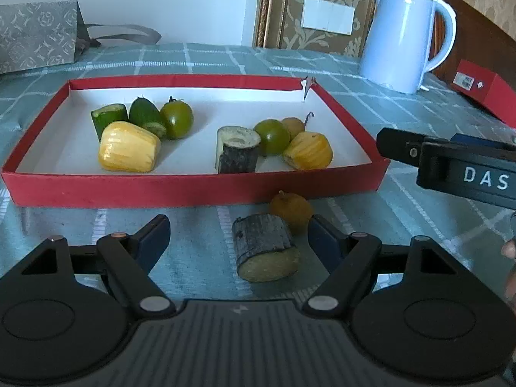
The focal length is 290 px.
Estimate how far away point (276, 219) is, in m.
0.162
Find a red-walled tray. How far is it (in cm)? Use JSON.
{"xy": [47, 161], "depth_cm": 21.9}
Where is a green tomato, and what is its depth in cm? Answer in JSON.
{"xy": [273, 133], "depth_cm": 25.6}
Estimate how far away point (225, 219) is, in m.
0.199
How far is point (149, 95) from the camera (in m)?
0.334
